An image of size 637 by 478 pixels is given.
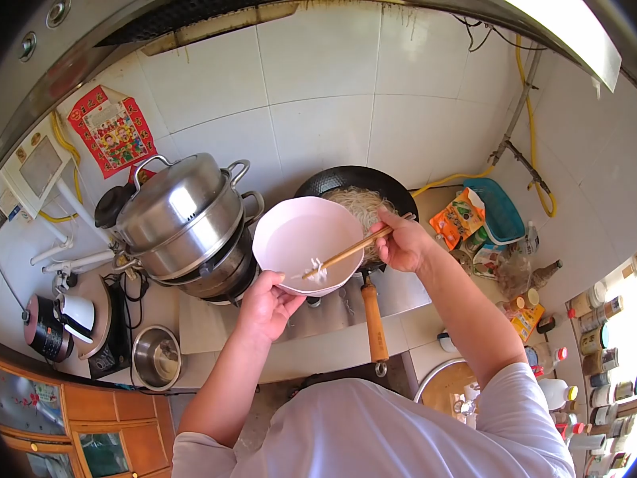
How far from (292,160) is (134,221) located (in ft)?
1.707

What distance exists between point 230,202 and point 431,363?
2.338ft

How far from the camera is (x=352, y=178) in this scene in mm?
707

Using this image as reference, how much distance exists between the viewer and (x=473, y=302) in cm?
30.5

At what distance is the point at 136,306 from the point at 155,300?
0.097 m

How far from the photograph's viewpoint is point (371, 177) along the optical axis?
682mm

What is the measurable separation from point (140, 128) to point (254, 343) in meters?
0.657

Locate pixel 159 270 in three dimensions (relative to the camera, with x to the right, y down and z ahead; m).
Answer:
(-0.319, 0.059, 0.414)

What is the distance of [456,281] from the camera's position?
331 mm

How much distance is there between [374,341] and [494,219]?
0.903 m

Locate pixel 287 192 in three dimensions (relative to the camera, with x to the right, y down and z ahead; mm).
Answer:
(-108, -166, 851)

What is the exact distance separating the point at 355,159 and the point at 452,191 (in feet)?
1.687

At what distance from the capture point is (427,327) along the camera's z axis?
0.675 metres

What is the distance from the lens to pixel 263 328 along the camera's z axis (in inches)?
13.68

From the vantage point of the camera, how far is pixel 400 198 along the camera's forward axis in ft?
2.040

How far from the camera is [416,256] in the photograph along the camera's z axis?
38.2cm

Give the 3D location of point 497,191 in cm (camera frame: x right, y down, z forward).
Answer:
(76.2, -21.1, 82.8)

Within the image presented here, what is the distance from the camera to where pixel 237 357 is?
31.6cm
